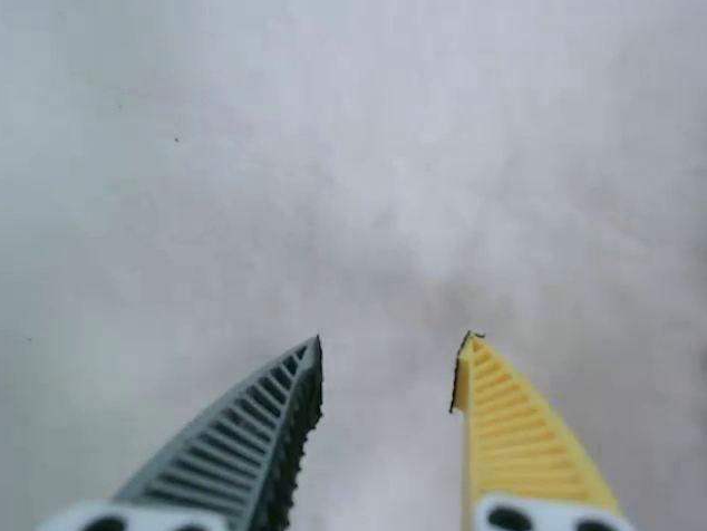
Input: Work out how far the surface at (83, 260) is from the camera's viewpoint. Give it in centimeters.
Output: 15.1
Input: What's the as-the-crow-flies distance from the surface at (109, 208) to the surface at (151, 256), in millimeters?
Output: 19
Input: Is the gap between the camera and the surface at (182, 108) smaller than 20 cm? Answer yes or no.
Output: yes
